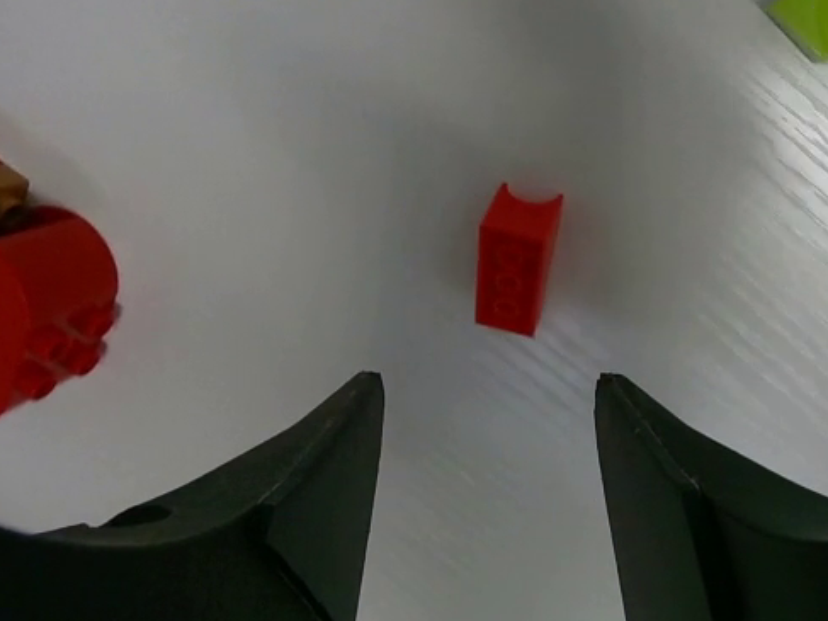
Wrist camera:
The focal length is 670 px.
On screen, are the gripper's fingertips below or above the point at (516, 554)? above
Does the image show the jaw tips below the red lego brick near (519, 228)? yes
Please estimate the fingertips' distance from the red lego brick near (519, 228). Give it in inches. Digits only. 1.4
